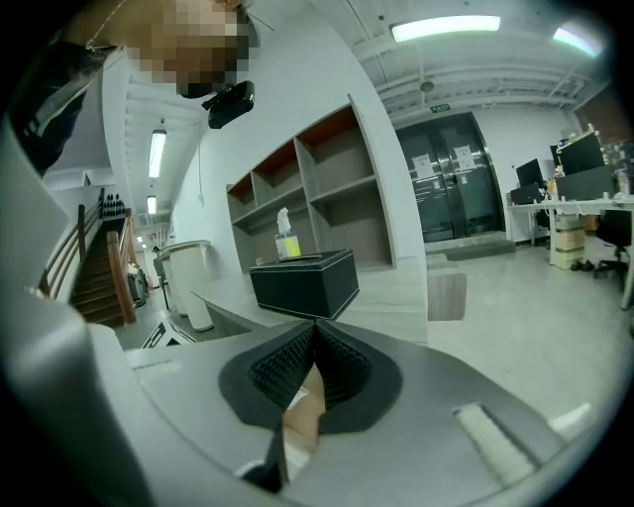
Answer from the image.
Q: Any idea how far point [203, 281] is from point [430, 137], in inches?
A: My estimate is 160.7 in.
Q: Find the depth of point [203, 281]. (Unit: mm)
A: About 1064 mm from the camera.
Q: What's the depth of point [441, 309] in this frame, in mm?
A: It's about 971 mm away.
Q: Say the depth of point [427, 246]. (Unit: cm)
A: Somewhere near 248.0 cm.
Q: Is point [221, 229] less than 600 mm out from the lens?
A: No.
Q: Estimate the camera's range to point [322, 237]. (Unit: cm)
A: I'd say 57.4 cm.
